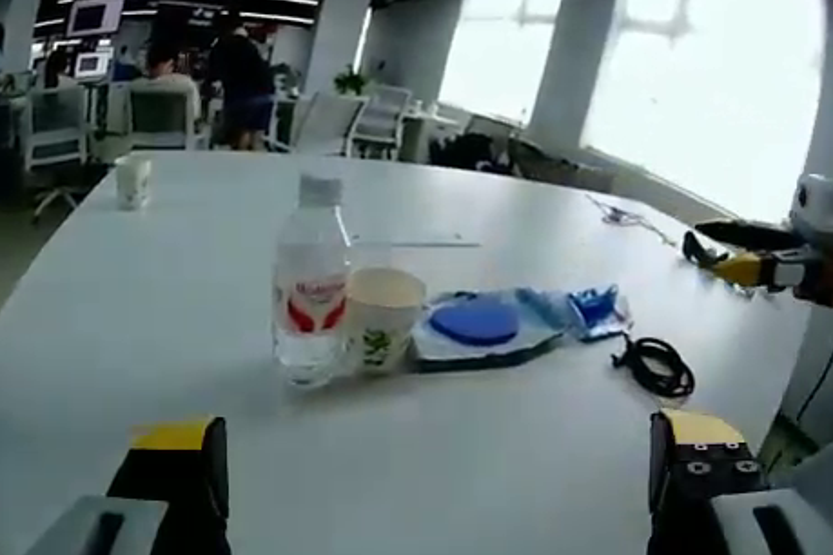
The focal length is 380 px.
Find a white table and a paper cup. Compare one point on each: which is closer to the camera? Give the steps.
White table: pixel (411, 499), depth ≈ 22.7 cm
Paper cup: pixel (383, 320), depth ≈ 31.0 cm
Depths: 22.7 < 31.0
Closer to the camera: white table
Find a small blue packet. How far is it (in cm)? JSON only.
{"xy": [594, 307], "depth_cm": 50.9}
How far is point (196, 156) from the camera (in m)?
0.841
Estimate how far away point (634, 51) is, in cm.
230.1
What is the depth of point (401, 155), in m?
3.539
